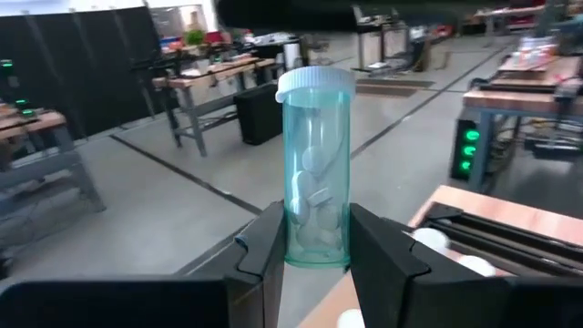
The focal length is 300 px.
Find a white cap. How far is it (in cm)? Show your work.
Pixel: (311, 76)
Edges: (277, 84), (355, 82)
Apparent span = sqrt((355 - 277)**2 + (84 - 82)**2) = 78 px
Physical span ~ 2.6 cm
Depth = focal length * physical span / apparent span = 300 * 2.6 / 78 = 10.0 cm
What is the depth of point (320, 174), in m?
0.09
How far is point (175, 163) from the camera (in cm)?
316.1
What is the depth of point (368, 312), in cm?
8.0
